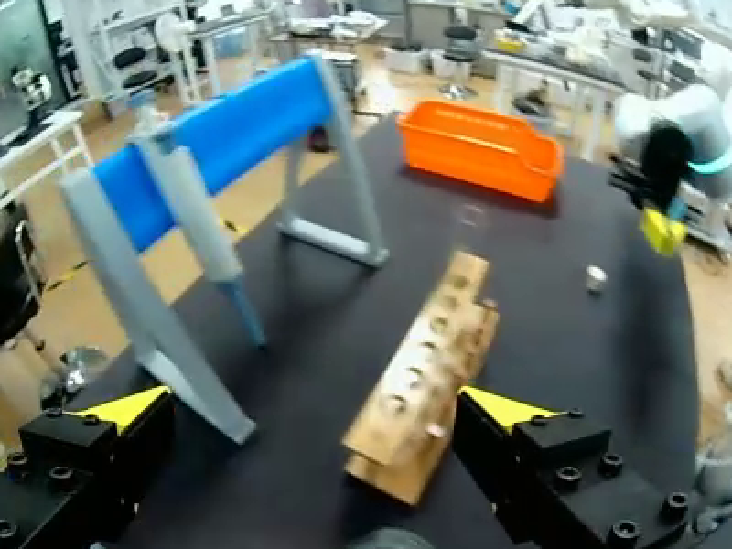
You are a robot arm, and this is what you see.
(1) What's the z-distance of the rack at x=421, y=379 from the camera? Use millimetres.
Solution: I'd estimate 310 millimetres.
(2) How much distance separates the camera from point x=79, y=8? Use millimetres.
Solution: Looks like 2609 millimetres.
(3) Estimate the camera's range to point x=220, y=398. Use millimetres.
Solution: The depth is 311 millimetres.
(4) Give the depth of point x=233, y=121 relative to the camera. Use millimetres.
Solution: I'd estimate 287 millimetres.
(5) Between point x=32, y=262 and point x=171, y=97, which is nearer the lens?
Solution: Point x=32, y=262, it seems.
(6) Between point x=70, y=119 and point x=637, y=238, which is at greater depth?
Solution: Point x=70, y=119 sits farther back.
